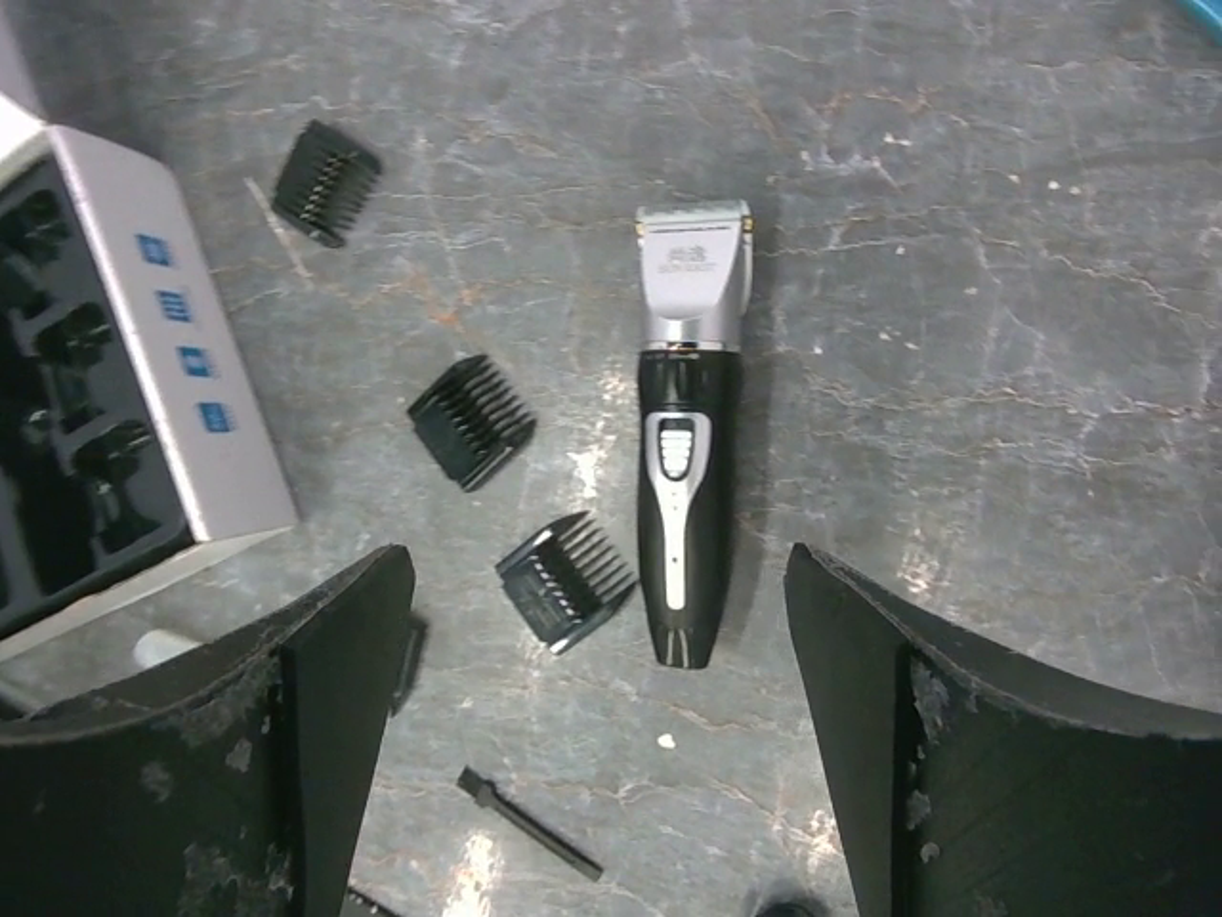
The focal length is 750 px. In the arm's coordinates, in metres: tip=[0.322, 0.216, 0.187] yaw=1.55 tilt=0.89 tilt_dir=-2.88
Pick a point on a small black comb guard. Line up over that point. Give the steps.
Small black comb guard: pixel (566, 577)
Going straight down, the gripper lands at: (723, 507)
Error right in the picture ≈ -0.073 m
Error up in the picture ≈ -0.035 m
Picture right, in the arm's axes = (cos(yaw), sin(yaw)) = (cos(1.55), sin(1.55)) = (0.021, 1.000)
Picture up, in the arm's axes = (-sin(yaw), cos(yaw)) = (-1.000, 0.021)
Move = error right * picture right + error up * picture up = -0.073 * (0.021, 1.000) + (-0.035) * (-1.000, 0.021) = (0.033, -0.074) m
Target = tip + move = (0.322, 0.216) + (0.033, -0.074) = (0.355, 0.142) m
Length of the move = sqrt(0.033^2 + (-0.074)^2) = 0.081 m
Lined up to begin with (within 0.02 m)? 0.081 >= 0.02, so no
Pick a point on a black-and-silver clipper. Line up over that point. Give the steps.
Black-and-silver clipper: pixel (694, 247)
Going straight down, the gripper lands at: (723, 507)
Error right in the picture ≈ -0.011 m
Error up in the picture ≈ 0.098 m
Picture right, in the arm's axes = (cos(yaw), sin(yaw)) = (cos(1.55), sin(1.55)) = (0.021, 1.000)
Picture up, in the arm's axes = (-sin(yaw), cos(yaw)) = (-1.000, 0.021)
Move = error right * picture right + error up * picture up = -0.011 * (0.021, 1.000) + 0.098 * (-1.000, 0.021) = (-0.098, -0.009) m
Target = tip + move = (0.322, 0.216) + (-0.098, -0.009) = (0.224, 0.207) m
Length of the move = sqrt((-0.098)^2 + (-0.009)^2) = 0.098 m
Lined up to begin with (within 0.02 m)? 0.098 >= 0.02, so no
